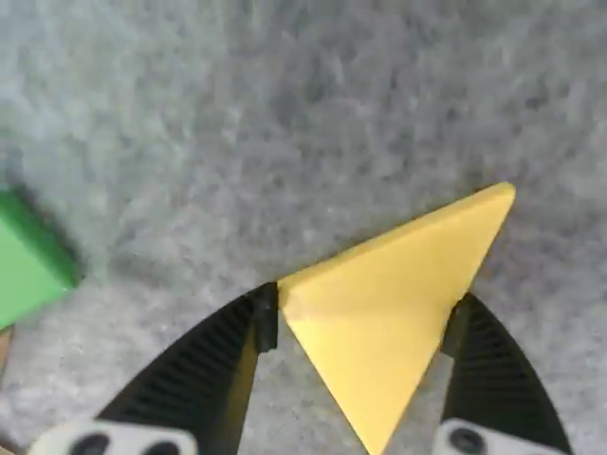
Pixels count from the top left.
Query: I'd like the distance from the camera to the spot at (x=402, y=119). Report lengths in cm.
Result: approx. 9.9 cm
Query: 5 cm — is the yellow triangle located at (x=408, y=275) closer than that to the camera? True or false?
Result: false
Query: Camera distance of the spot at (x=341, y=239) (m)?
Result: approx. 0.113 m
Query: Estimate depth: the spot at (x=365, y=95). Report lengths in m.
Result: approx. 0.097 m
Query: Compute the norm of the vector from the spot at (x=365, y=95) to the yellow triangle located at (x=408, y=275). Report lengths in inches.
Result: approx. 1.8 in
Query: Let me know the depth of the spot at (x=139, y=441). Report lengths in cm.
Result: approx. 7.1 cm
